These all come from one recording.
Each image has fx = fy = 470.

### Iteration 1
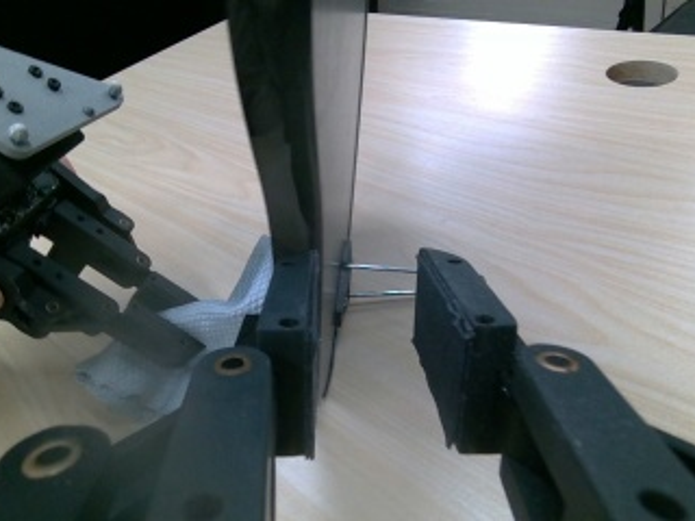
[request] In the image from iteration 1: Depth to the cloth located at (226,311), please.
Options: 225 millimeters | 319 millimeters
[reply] 225 millimeters
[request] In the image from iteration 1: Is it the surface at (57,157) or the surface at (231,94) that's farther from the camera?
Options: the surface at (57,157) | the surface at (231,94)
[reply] the surface at (231,94)

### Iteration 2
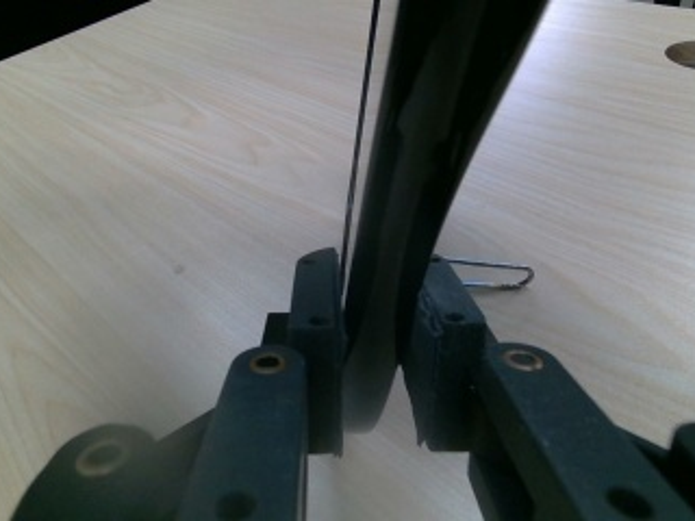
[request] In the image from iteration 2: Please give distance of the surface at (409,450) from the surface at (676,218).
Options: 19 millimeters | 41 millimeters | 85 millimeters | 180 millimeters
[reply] 180 millimeters
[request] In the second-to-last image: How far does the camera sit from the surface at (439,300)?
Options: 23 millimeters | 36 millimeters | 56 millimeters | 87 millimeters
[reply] 87 millimeters
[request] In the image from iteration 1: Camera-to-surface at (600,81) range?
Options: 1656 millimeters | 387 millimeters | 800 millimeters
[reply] 387 millimeters
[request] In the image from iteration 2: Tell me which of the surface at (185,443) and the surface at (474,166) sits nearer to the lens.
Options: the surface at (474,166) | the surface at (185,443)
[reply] the surface at (185,443)
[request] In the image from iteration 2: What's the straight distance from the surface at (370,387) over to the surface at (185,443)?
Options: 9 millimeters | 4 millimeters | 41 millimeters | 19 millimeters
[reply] 41 millimeters
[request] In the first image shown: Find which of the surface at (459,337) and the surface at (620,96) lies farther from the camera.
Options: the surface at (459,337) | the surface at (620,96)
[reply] the surface at (620,96)
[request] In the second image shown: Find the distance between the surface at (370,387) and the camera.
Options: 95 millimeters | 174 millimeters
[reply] 95 millimeters
